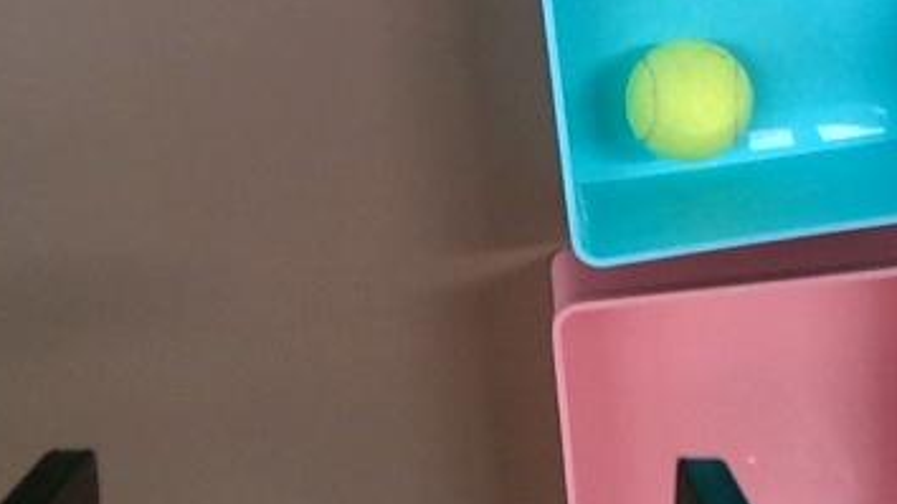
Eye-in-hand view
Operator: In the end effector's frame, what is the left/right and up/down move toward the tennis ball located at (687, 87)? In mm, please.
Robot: right by 134, up by 37
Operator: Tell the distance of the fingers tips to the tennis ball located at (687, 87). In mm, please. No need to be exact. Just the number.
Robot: 383
